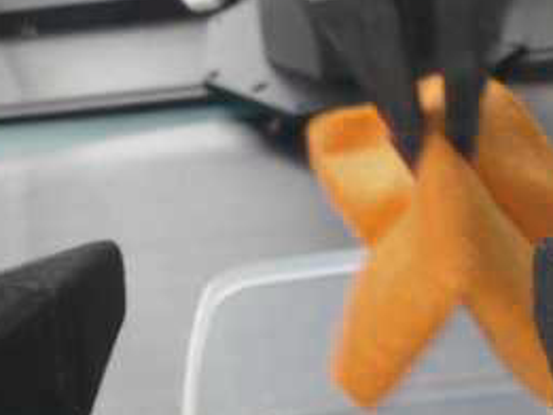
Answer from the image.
Operator: What's the distance from my viewpoint to the spot at pixel (47, 87)?
Robot: 834mm.
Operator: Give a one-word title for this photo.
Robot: Gripping
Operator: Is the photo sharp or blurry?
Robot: Rather blurry
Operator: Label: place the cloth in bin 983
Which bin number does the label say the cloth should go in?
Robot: Bin 983
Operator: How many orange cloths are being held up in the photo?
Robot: One
